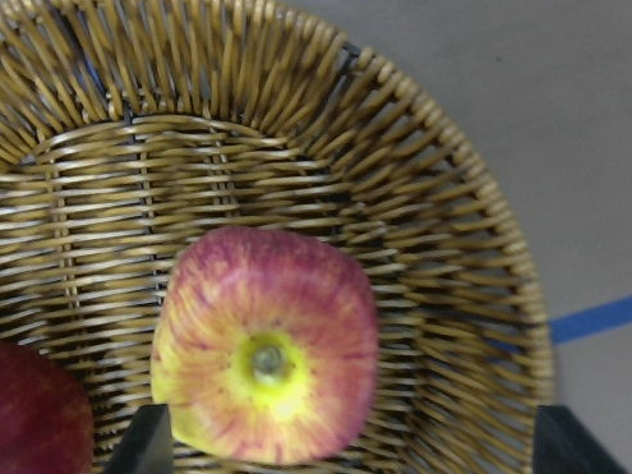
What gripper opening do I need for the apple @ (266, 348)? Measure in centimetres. 6.8 cm.
